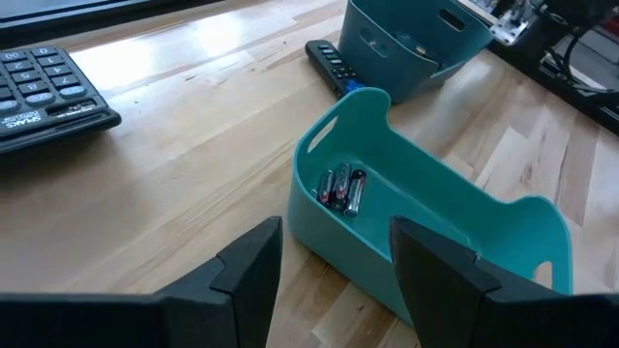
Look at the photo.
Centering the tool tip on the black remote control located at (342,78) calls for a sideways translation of 0.026 metres to the right.
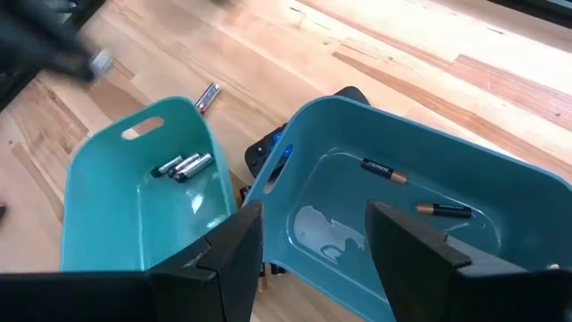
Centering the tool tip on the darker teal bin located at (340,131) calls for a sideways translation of 0.035 metres to the right.
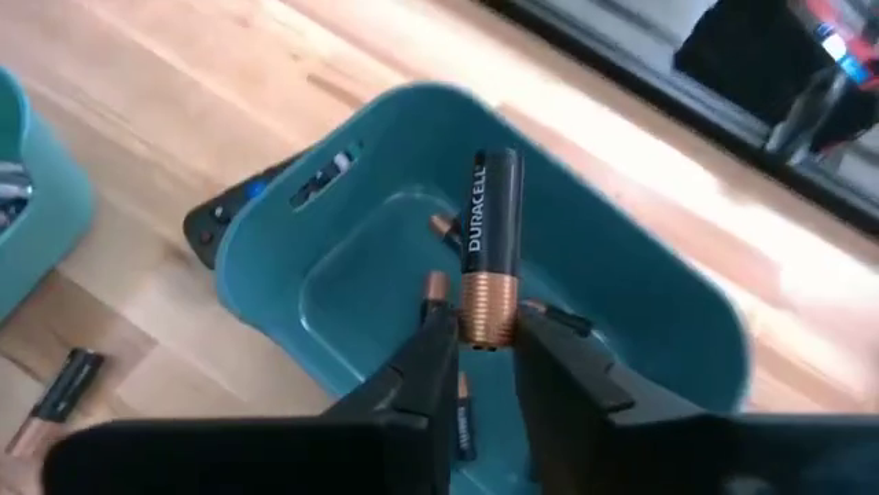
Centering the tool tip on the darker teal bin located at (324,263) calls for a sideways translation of 0.081 metres to the left.
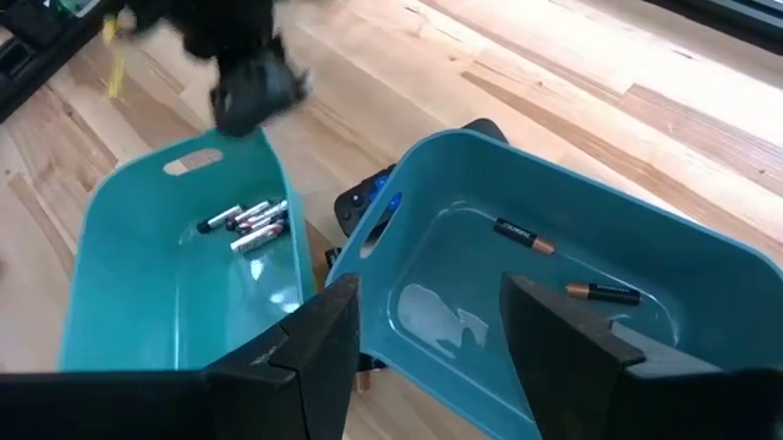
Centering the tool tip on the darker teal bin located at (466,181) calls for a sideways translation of 0.036 metres to the right.
